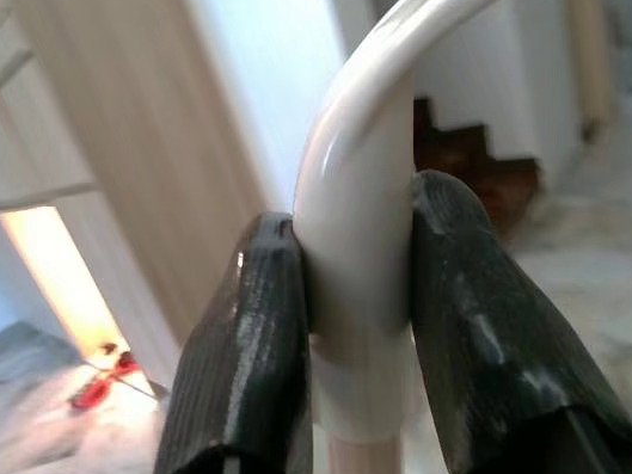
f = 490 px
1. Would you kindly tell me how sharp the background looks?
It is blurry.
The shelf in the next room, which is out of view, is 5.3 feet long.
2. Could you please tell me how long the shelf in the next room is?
5.3 feet
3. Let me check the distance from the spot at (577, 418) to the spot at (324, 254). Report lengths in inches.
Roughly 2.2 in.
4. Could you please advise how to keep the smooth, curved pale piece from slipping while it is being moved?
Keep a firm, even grip on both sides and move it slowly.
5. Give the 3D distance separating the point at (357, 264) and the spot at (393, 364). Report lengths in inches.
I get 1.0 in.
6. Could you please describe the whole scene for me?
Two dark gripper fingers are on either side of a smooth, pale, curved piece that looks like a handle. Behind it is a blurry indoor space with a light wood-toned panel, pale walls and a pale floor. There is a small red item on the floor at the lower left and a dark brown stepped shape in the background.
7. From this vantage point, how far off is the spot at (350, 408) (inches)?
It's about 3.8 in away.
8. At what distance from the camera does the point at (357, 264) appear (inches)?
Roughly 3.1 in.
